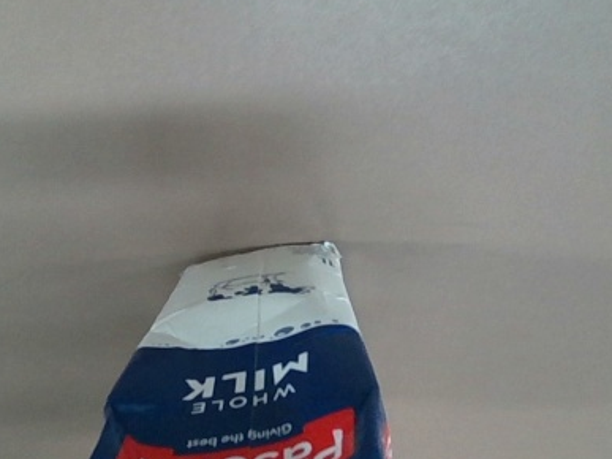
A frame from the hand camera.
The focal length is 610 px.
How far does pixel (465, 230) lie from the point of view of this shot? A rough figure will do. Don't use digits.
twenty-eight centimetres
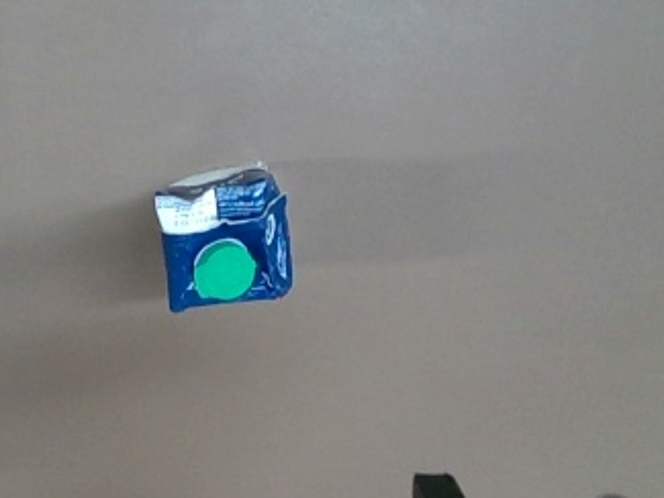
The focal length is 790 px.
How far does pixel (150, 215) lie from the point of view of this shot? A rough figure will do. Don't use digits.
sixty-one centimetres
